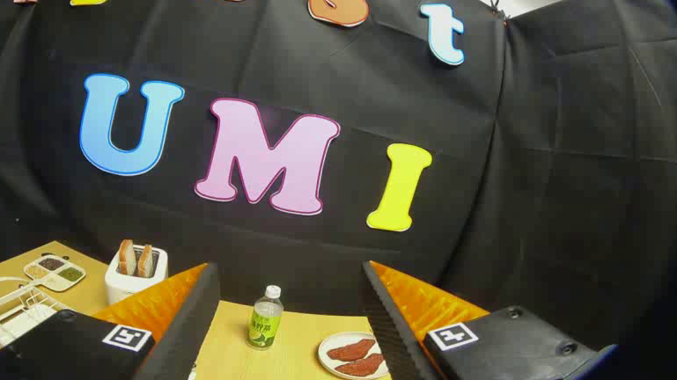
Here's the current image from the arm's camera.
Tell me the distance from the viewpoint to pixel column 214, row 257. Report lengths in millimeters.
Approx. 745 millimeters.
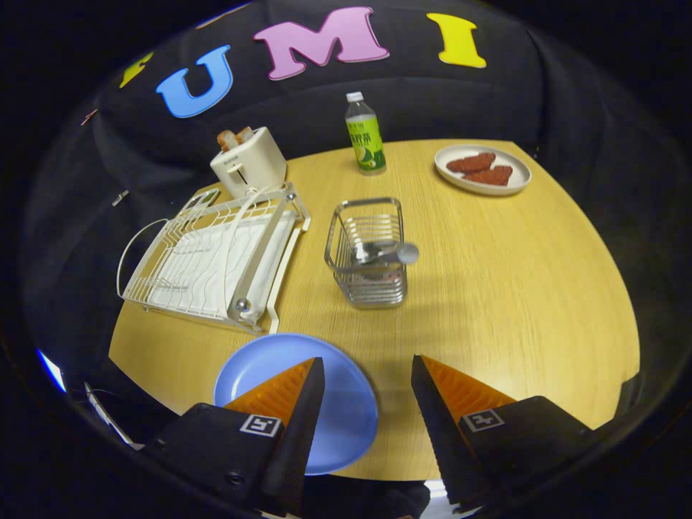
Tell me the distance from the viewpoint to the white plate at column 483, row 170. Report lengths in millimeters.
Approx. 376 millimeters.
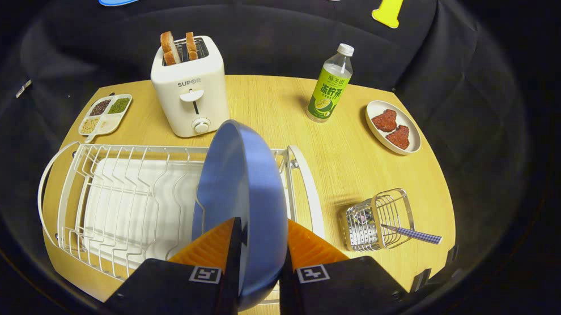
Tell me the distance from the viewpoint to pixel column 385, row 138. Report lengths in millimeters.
Approx. 403 millimeters.
